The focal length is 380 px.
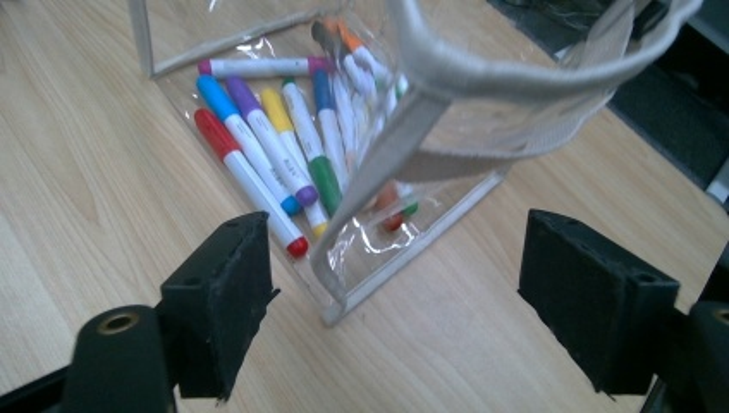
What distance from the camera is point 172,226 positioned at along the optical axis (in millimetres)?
250

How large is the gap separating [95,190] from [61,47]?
13.4 centimetres

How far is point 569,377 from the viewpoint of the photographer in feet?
0.89

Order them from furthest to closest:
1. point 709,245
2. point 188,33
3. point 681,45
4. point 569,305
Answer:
point 681,45 → point 709,245 → point 188,33 → point 569,305

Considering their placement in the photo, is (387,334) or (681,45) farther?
(681,45)

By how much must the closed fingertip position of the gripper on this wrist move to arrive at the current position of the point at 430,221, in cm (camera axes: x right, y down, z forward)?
(4.4, 0.5, 18.6)

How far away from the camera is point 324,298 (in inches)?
9.96

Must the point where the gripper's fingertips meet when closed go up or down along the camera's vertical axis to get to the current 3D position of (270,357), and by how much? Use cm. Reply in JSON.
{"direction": "down", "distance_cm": 8.6}

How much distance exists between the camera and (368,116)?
0.32m

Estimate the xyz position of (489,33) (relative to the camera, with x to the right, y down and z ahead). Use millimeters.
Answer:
(146, -202, 434)

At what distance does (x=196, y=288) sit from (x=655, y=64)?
2.23 meters

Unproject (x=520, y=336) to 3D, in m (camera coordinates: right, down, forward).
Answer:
(0.115, 0.096, 0.275)

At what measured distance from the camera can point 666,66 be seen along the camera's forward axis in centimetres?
170.2

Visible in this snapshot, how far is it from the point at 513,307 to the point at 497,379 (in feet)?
0.18

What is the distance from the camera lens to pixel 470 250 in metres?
0.30

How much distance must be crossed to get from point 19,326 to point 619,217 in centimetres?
46.1

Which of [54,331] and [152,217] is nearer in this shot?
[54,331]

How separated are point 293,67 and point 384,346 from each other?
0.24 m

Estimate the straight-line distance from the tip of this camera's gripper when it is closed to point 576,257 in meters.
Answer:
0.05

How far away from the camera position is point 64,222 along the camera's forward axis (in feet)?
0.77

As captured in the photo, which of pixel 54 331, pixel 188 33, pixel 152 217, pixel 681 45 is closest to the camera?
pixel 54 331

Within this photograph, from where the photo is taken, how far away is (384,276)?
26.8cm

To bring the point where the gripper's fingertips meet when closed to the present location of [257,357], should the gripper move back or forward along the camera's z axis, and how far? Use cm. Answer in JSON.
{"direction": "forward", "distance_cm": 11.6}

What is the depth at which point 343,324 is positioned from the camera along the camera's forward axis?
0.817ft

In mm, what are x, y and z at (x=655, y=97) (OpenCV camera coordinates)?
(1244, -466, 1580)

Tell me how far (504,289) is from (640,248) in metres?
0.16
